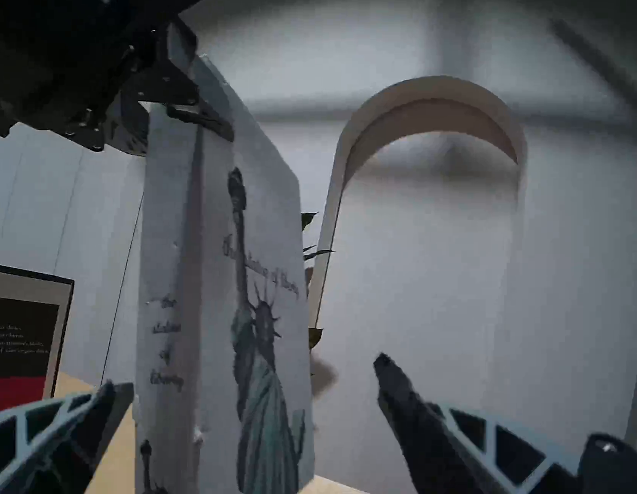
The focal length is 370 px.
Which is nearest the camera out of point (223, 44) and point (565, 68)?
Point (565, 68)
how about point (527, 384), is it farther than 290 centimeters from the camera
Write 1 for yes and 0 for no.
0
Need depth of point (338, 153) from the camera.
180 centimeters
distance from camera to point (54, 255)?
209 centimeters
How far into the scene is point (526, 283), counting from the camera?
142 centimeters
